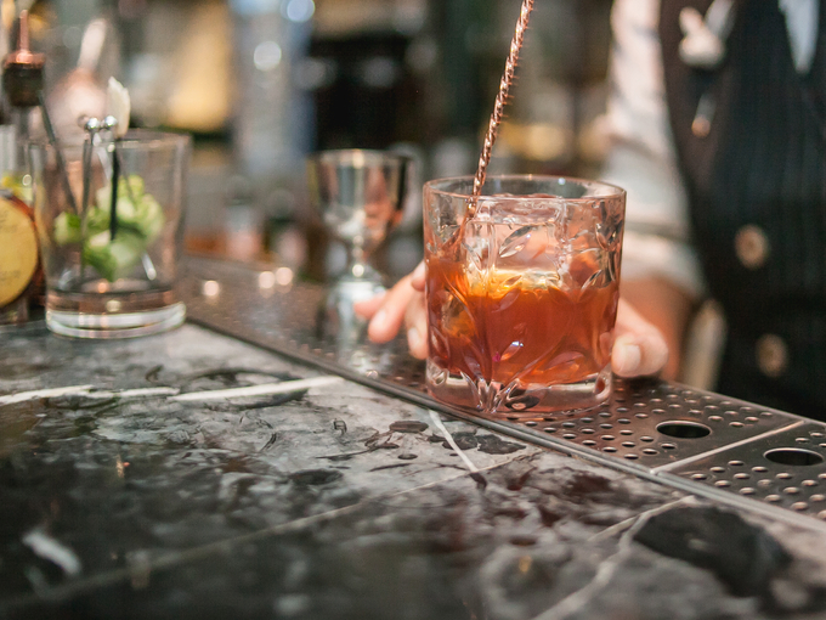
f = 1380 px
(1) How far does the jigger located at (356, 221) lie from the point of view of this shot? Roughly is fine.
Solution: 61 centimeters
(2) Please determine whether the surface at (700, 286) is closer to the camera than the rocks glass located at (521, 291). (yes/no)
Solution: no
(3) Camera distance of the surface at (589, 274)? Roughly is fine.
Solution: 47 centimeters
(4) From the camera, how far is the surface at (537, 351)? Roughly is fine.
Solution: 47 centimeters
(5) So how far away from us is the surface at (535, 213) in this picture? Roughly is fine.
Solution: 46 centimeters
